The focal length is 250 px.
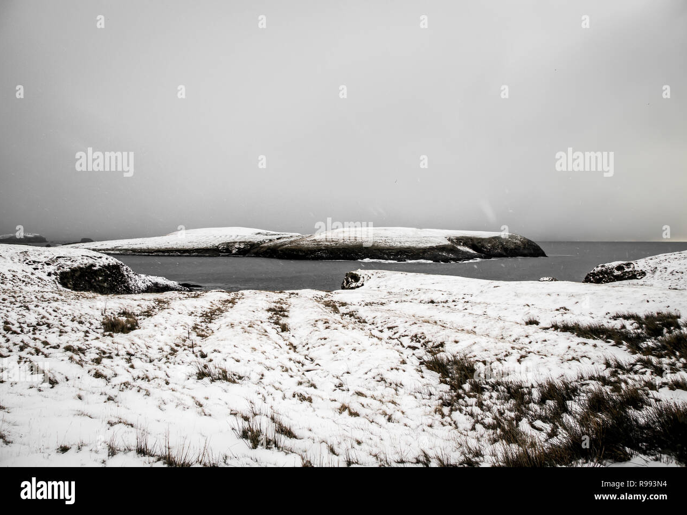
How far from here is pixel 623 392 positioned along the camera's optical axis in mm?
5143

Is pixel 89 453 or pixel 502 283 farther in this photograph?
pixel 502 283

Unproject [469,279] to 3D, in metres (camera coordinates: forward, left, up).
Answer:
(27.25, -13.76, -2.47)

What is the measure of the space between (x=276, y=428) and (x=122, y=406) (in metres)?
3.15

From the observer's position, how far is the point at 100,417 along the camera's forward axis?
171 inches

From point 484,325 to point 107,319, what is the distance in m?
16.4

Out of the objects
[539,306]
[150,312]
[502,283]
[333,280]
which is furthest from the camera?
[333,280]

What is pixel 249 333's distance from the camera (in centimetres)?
1015

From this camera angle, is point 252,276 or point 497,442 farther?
point 252,276

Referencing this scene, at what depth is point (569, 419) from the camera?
4677mm

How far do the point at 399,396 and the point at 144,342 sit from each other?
27.5 feet

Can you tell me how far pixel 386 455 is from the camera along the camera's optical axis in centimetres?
392

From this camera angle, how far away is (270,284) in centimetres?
3970

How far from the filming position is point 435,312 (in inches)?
618

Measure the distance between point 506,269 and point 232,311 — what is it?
68309mm

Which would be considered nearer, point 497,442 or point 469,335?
point 497,442

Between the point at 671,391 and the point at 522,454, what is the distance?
4.52 metres

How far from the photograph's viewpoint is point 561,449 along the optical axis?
144 inches

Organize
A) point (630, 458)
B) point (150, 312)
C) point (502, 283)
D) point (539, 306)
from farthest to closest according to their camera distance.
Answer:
point (502, 283)
point (539, 306)
point (150, 312)
point (630, 458)

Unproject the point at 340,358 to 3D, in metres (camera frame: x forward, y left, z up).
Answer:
(8.49, 0.08, -3.46)

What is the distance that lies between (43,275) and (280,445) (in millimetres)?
30937

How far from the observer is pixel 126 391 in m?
5.52

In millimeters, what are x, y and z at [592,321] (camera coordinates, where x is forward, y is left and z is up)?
(10930, -10929, -2855)
